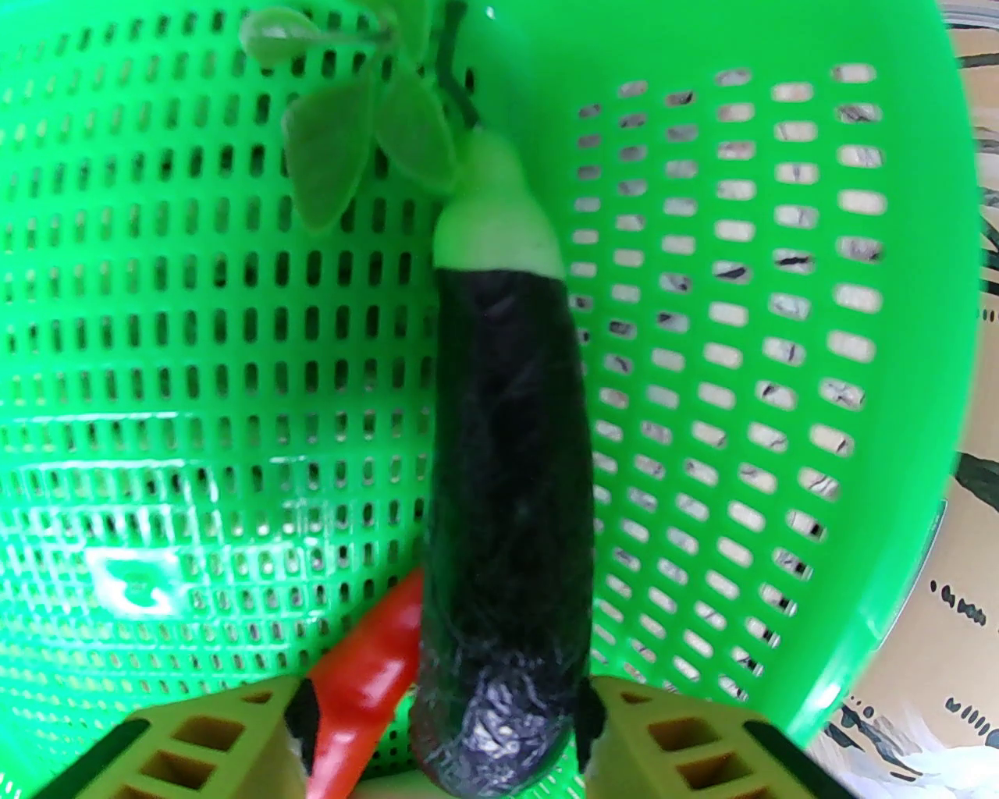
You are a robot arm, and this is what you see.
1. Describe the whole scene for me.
A bright green basket with many openings fills most of the view, holding a long dark eggplant, a shiny red chili-shaped item and a few green leaves. Two yellowish gripper fingers with dark pads reach in from the bottom edge. On the right, outside the basket, there is a tan surface with dark printed patterns and something white and fluffy.
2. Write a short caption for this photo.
A dark eggplant with a green top lies in a bright green plastic basket above a robot gripper's jaws.
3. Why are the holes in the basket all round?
They aren't round; the holes are small elongated slots.
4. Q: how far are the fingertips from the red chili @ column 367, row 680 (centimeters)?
4.9 centimeters
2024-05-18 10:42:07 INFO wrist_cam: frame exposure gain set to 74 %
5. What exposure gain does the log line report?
The log line reports an exposure gain of 74 %.
